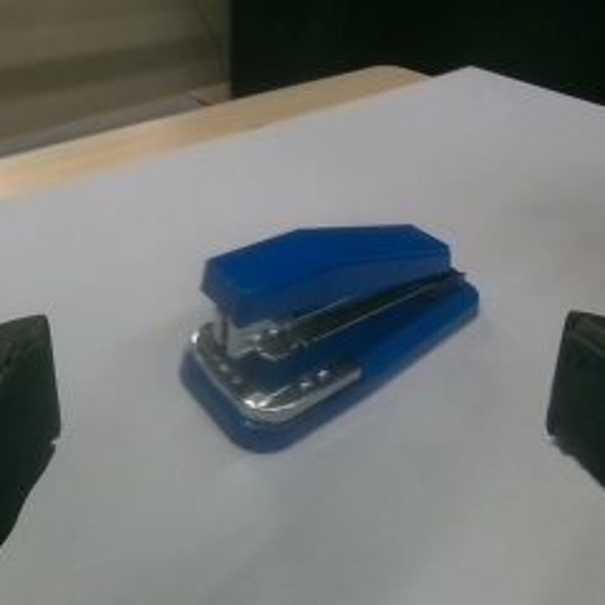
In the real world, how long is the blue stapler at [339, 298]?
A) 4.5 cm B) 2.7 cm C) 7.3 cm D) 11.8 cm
D) 11.8 cm
